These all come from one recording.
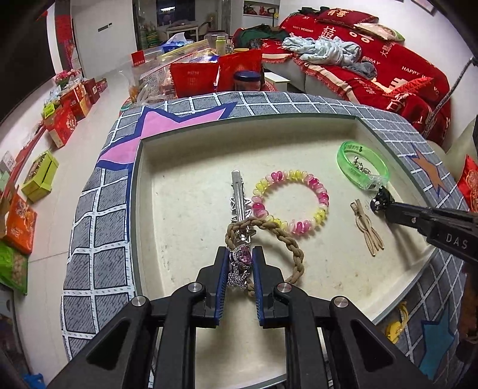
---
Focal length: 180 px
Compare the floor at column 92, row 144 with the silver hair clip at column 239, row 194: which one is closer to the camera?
the silver hair clip
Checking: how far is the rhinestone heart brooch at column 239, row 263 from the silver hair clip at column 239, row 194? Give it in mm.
60 mm
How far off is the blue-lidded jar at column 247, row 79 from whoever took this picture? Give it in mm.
Maybe 508 mm.
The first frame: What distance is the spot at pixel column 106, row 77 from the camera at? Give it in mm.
That's 2404 mm.
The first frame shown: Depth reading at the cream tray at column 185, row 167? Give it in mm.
The depth is 180 mm.
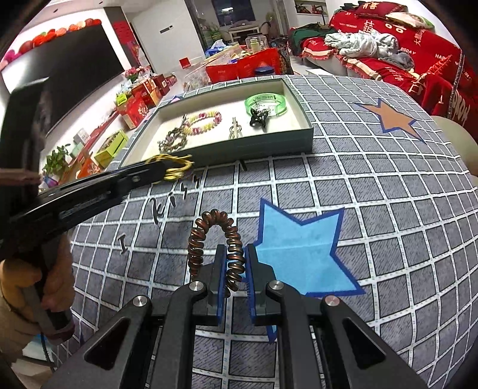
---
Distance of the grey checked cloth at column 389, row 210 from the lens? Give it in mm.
Looks like 146 mm.
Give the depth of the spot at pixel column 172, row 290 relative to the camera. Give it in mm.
Roughly 159 mm.
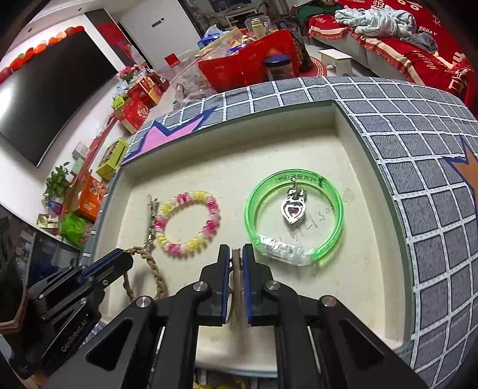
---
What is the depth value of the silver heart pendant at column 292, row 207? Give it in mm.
Roughly 137 mm.
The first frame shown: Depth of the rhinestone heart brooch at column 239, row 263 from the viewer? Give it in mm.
Approximately 121 mm.
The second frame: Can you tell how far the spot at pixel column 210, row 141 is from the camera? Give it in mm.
It's roughly 274 mm from the lens.
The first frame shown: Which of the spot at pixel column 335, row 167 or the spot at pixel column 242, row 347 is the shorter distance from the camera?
The spot at pixel column 242, row 347 is closer to the camera.
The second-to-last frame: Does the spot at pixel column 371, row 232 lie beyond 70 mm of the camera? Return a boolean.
true
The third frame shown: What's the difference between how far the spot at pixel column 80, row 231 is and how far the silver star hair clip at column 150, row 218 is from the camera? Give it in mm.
827 mm more distance.
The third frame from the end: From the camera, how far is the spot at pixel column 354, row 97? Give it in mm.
Looks like 827 mm.
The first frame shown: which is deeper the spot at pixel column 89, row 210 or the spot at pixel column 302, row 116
I'd go with the spot at pixel column 302, row 116.
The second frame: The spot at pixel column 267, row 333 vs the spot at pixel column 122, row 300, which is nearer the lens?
The closer one is the spot at pixel column 267, row 333.
